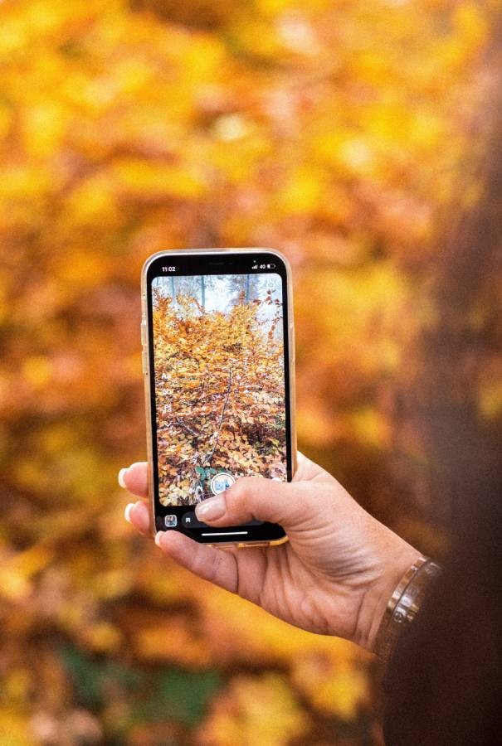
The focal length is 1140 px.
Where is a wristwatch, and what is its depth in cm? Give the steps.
Pixel: (404, 604)
Opposite edges: (377, 655), (429, 558)
Size in pixels = sqrt((429 - 377)**2 + (655 - 558)**2) = 110 px
Actual size ~ 5.2 cm
Depth = focal length * actual size / size in pixels = 1140 * 5.2 / 110 = 53.9 cm
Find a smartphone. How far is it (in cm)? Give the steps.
Pixel: (216, 383)
Opposite edges: (211, 542), (221, 249)
Size in pixels = sqrt((221 - 211)**2 + (542 - 249)**2) = 293 px
Actual size ~ 15.0 cm
Depth = focal length * actual size / size in pixels = 1140 * 15.0 / 293 = 58.4 cm
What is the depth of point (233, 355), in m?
0.583
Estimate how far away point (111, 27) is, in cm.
76.4
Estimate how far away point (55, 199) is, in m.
0.768
